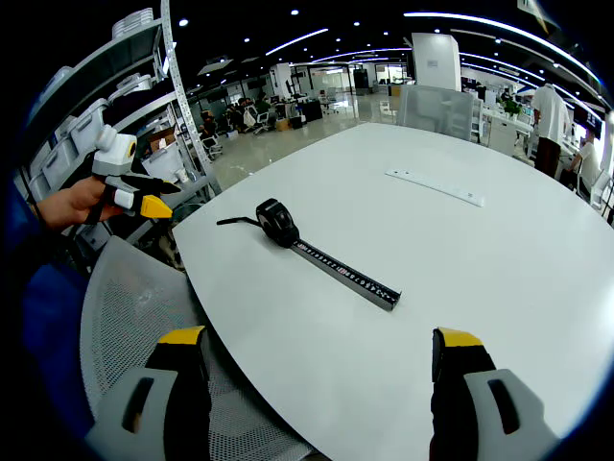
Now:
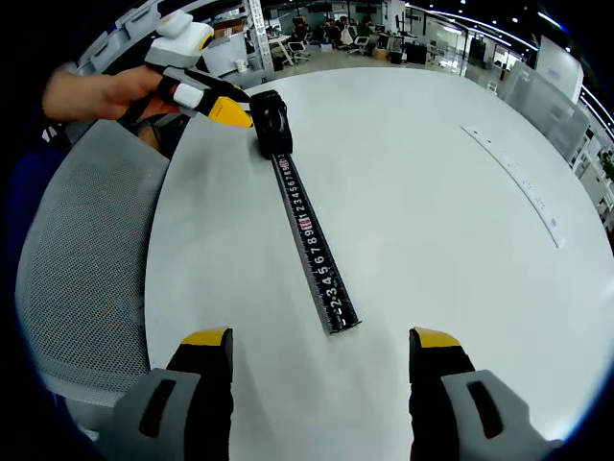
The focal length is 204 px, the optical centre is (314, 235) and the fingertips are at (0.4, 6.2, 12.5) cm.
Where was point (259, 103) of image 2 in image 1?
[264, 212]
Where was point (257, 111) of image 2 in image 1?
[267, 218]
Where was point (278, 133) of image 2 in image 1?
[288, 229]
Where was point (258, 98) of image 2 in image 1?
[262, 209]
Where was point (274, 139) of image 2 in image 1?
[284, 233]
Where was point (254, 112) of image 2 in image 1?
[265, 219]
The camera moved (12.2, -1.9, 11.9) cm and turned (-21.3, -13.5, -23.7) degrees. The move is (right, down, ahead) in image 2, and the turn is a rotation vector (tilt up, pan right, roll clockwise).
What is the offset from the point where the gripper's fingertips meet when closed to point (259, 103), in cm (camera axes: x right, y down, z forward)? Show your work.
Match in image 1: (264, 212)
Lens distortion: too large to triangulate
Depth: about 21.7 cm
Right of the camera: about -7.1 cm
Down from the camera: about -17.1 cm
Offset = (right, down, depth) - fingertips = (-7.1, -17.1, 21.7) - (0.4, 6.2, 12.5) = (-7.5, -23.3, 9.2) cm
Between the fingers? no
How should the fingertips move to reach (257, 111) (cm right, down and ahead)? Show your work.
Match in image 1: (267, 218)
Lens distortion: too large to triangulate
Depth: about 22.2 cm
Right of the camera: about -7.3 cm
Down from the camera: about -16.0 cm
Offset = (right, down, depth) - fingertips = (-7.3, -16.0, 22.2) - (0.4, 6.2, 12.5) = (-7.7, -22.2, 9.7) cm
Between the fingers? no
